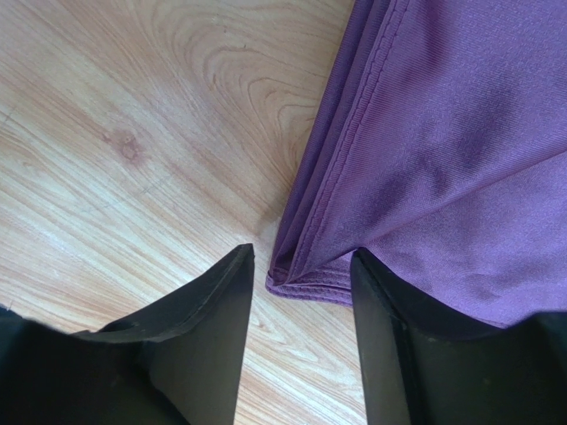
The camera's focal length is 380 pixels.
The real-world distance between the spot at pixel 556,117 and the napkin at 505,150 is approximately 0.020 metres.
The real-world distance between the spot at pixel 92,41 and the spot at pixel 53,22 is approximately 0.013 metres.
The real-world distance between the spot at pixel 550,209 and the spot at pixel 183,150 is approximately 0.146 metres.
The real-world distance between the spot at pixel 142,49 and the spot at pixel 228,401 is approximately 0.116 metres.
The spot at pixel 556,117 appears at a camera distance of 0.129 metres.
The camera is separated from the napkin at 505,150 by 0.136 metres.
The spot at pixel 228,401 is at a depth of 0.108 metres.
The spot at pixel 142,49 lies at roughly 0.132 metres from the camera.
